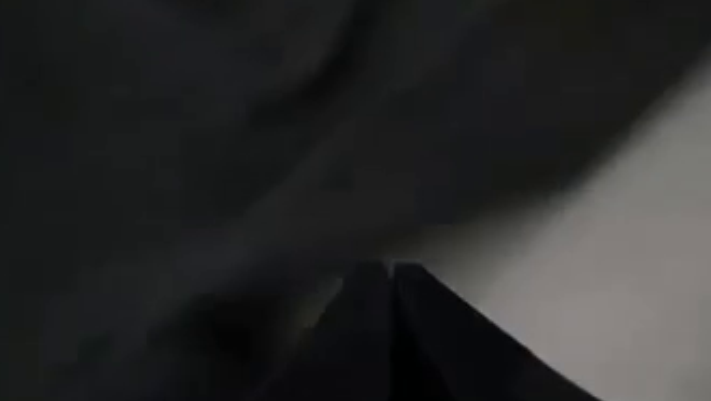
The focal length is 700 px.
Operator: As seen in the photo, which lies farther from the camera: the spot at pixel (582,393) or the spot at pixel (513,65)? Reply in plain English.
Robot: That's the spot at pixel (513,65).
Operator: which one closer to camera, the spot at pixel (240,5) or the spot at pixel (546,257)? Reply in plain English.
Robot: Pretty sure it's the spot at pixel (546,257).
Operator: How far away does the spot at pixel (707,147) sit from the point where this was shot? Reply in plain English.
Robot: About 0.184m.
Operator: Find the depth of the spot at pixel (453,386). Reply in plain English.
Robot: 0.071m.
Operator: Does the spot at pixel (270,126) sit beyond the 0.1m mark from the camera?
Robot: yes
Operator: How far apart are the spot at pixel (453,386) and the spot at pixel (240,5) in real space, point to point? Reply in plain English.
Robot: Looks like 0.257m.
